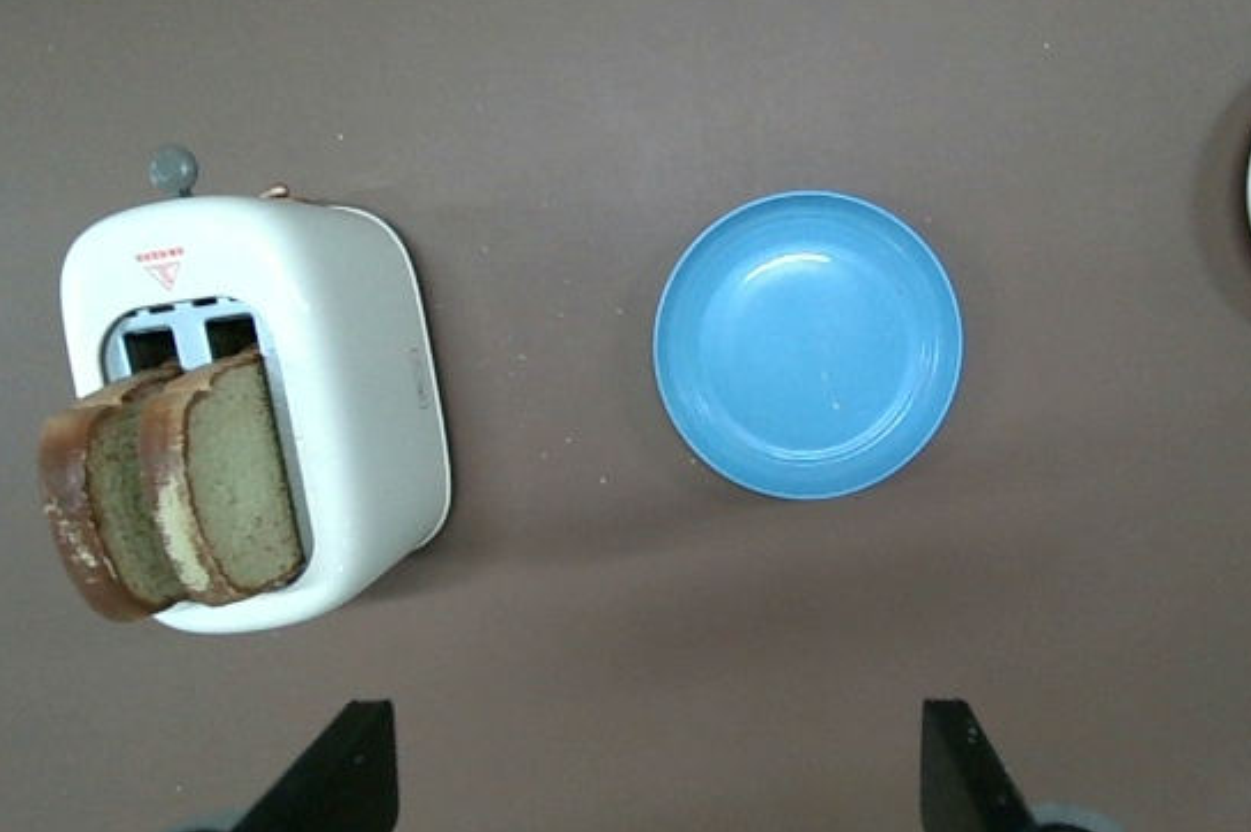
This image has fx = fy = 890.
The blue plate seen at (810, 316) measures 19.8 centimeters across.
The blue plate seen at (810, 316) appears at a camera distance of 58.5 centimeters.
The slice seen at (104, 532) appears at a camera distance of 37.5 centimeters.
